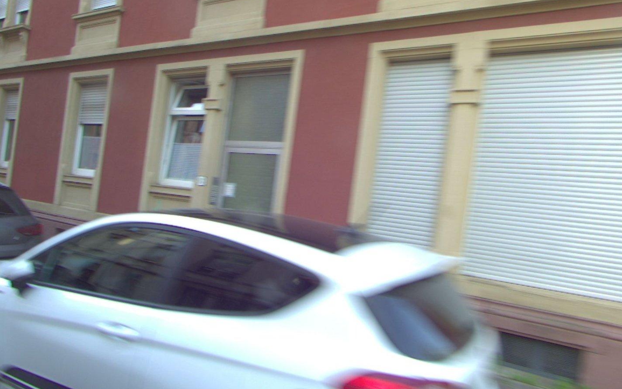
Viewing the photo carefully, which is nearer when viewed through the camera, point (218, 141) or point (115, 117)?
point (218, 141)

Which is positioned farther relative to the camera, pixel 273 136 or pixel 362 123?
pixel 273 136

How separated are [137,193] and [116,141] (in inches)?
47.4

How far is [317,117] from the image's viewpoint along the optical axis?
619cm

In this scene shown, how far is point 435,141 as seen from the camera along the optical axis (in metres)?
5.49

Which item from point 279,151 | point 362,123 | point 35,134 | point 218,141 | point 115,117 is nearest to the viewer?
point 362,123

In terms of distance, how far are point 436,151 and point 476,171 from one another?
0.55m

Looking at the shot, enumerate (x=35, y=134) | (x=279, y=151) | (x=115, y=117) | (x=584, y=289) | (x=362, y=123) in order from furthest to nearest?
(x=35, y=134)
(x=115, y=117)
(x=279, y=151)
(x=362, y=123)
(x=584, y=289)

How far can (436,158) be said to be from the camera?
17.9 ft

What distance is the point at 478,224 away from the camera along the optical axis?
16.9 feet

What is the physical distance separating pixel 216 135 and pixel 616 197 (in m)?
5.47

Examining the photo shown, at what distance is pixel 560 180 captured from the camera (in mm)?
4810

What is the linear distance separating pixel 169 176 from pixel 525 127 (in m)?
5.98

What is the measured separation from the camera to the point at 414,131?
5673mm

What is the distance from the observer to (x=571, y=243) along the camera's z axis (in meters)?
4.67

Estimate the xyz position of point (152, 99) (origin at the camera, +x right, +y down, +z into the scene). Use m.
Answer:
(-2.93, -1.66, 7.99)

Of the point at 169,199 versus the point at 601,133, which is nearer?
the point at 601,133

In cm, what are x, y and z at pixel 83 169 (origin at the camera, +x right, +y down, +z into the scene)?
(-503, -54, 950)

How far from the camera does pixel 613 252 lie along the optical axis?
4487mm

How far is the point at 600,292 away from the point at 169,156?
688 cm

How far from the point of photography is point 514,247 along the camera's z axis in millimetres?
4945

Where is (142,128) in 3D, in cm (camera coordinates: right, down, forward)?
(-313, -117, 801)

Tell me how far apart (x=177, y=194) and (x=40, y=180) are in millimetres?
4368
